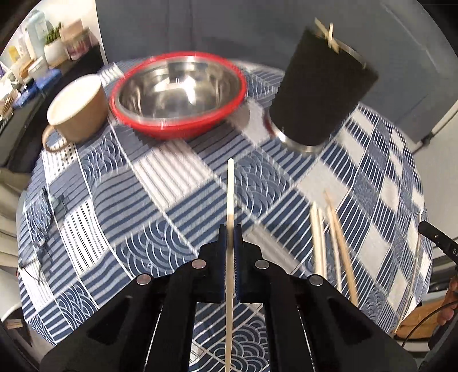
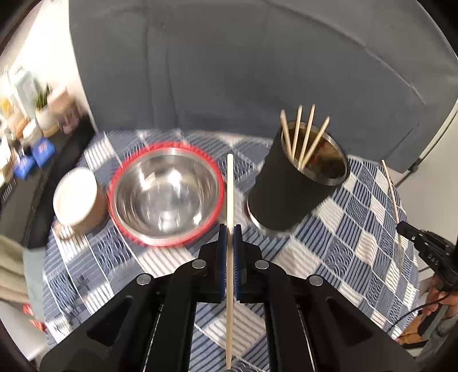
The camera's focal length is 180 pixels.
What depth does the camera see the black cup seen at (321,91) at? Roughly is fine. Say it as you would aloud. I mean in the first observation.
Sixteen centimetres.

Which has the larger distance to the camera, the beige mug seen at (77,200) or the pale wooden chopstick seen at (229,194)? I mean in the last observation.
The beige mug.

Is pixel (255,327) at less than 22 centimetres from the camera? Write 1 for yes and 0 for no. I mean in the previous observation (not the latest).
1

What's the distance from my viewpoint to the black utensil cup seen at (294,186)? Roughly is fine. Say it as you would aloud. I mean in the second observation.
Nineteen centimetres.

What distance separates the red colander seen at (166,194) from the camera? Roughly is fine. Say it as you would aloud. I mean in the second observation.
Twenty-nine centimetres.

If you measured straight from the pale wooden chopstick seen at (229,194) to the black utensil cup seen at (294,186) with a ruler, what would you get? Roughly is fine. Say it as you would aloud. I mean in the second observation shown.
Nine centimetres.

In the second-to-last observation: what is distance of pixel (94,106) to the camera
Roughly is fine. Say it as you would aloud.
Seventeen centimetres.

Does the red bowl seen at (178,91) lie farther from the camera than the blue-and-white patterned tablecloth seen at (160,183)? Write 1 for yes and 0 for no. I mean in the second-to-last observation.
1

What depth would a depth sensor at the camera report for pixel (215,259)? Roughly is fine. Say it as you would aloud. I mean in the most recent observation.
Eight centimetres.

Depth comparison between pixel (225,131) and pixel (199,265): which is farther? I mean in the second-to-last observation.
Pixel (225,131).

